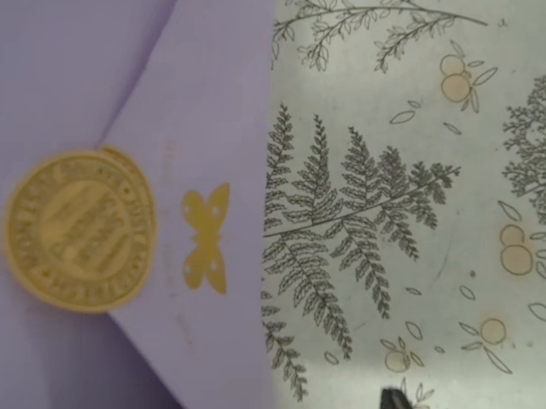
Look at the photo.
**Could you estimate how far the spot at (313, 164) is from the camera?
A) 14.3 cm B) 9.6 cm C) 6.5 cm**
A

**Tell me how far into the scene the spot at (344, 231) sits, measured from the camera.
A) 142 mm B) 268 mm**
A

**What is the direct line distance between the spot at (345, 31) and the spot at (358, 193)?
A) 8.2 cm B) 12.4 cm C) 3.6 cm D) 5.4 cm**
D

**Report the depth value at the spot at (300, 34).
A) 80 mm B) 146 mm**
B

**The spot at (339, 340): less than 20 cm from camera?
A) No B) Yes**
B

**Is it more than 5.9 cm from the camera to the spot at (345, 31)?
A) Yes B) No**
A

